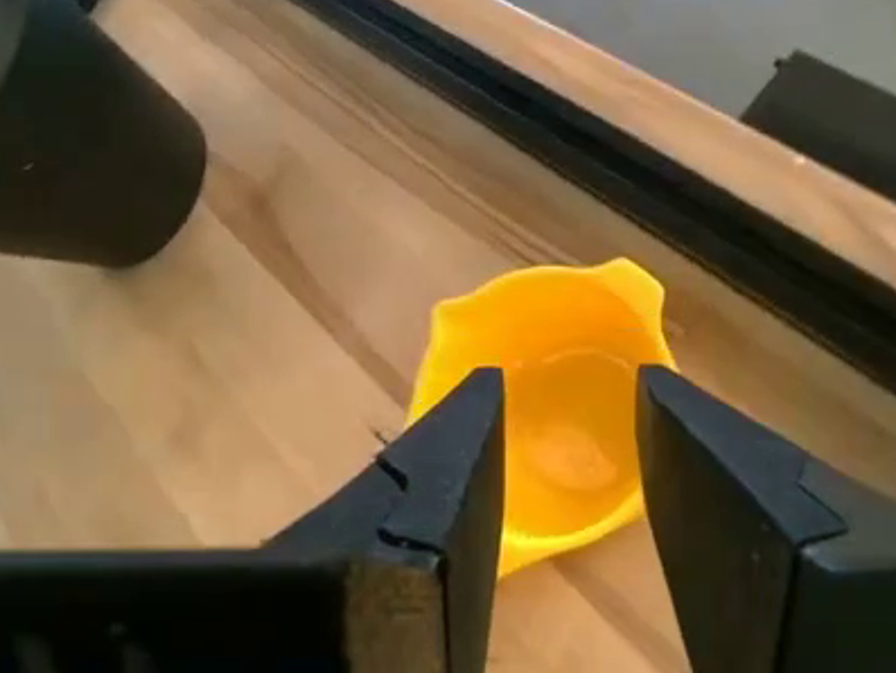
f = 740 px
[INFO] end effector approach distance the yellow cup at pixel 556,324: 3.8 in
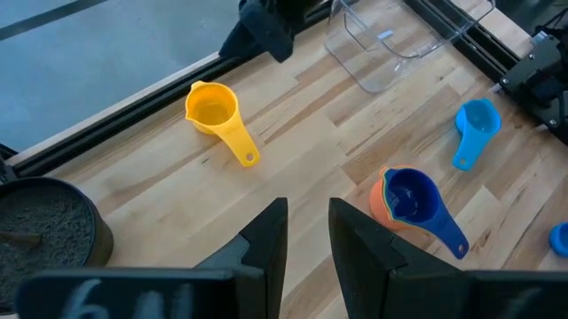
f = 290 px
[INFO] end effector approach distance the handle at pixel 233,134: 11.3 in
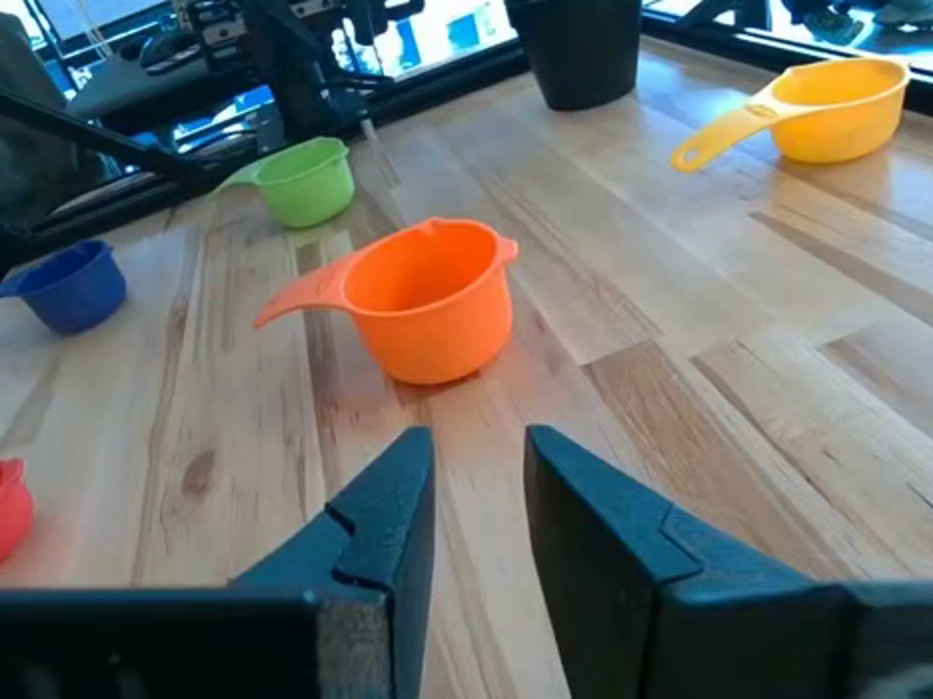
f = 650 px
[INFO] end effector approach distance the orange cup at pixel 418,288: 10.3 in
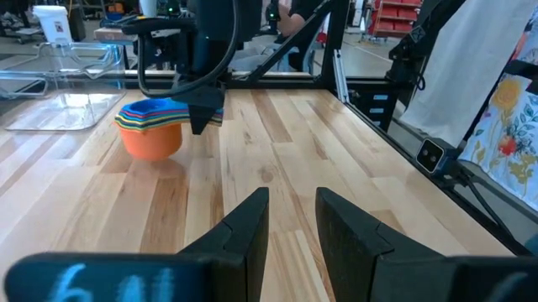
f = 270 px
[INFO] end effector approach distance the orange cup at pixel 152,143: 10.0 in
